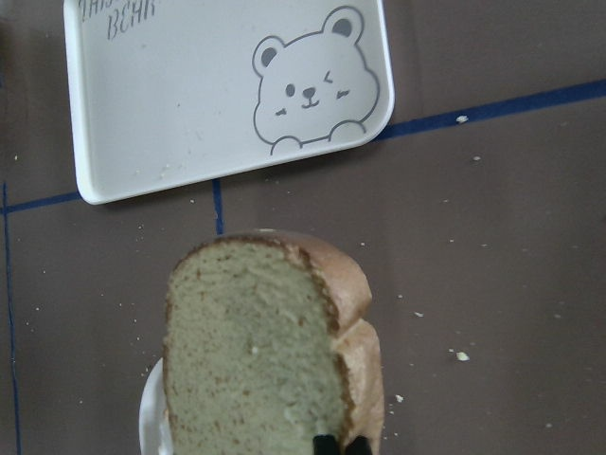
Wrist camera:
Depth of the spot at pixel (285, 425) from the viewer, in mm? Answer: roughly 141mm
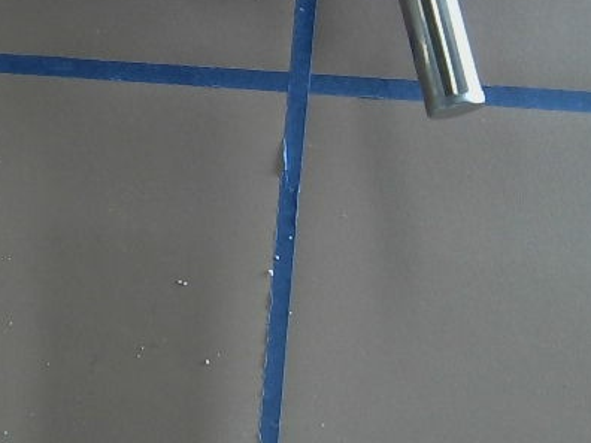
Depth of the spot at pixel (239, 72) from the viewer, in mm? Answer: roughly 340mm
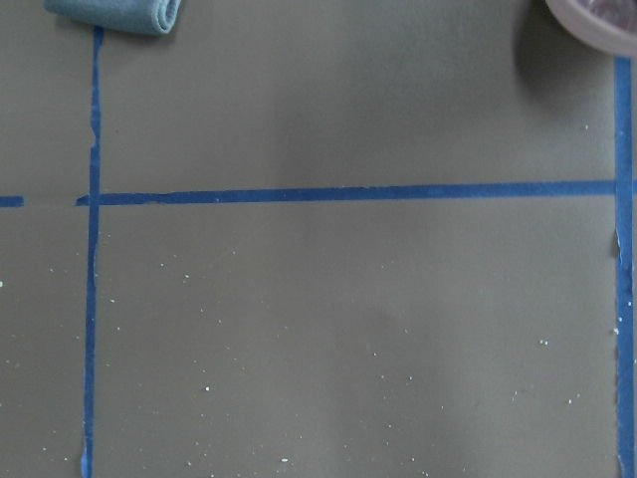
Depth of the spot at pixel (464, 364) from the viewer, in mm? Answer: roughly 322mm
